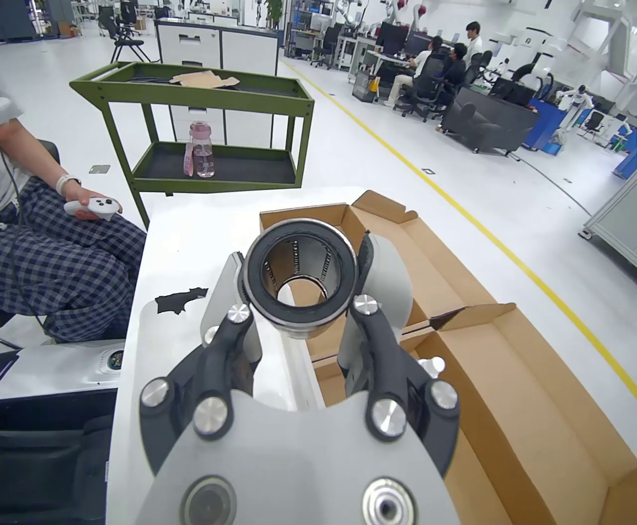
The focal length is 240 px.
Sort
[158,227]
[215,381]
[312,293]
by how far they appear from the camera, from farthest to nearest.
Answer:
[158,227]
[312,293]
[215,381]

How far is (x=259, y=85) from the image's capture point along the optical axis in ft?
3.118

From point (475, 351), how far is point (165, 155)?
134.6cm

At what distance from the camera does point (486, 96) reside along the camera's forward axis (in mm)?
2812

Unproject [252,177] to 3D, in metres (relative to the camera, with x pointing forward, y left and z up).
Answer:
(1.070, 0.256, 0.355)

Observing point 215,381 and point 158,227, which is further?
point 158,227

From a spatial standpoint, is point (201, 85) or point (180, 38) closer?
point (201, 85)

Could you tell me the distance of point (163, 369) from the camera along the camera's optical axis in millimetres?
343

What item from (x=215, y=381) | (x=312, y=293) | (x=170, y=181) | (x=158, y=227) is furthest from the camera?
(x=170, y=181)

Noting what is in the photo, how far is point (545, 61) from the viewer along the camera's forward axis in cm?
241.0

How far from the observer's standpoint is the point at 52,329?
531 millimetres

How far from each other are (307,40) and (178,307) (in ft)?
22.255

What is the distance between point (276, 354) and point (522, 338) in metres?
0.469

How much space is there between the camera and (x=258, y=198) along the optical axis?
2.141 feet

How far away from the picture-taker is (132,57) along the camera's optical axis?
3.521 meters

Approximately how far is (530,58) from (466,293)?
158.11 inches

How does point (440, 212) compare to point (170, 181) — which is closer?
point (170, 181)

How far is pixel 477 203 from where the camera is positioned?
82.74 inches

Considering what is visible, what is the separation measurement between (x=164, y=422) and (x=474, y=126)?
4.108 metres

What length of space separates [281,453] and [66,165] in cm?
258.7

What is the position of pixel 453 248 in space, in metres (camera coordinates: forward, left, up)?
(1.573, -0.977, 0.051)

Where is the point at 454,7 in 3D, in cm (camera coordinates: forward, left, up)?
(453.5, -317.6, 539.5)

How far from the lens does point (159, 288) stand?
0.439 m
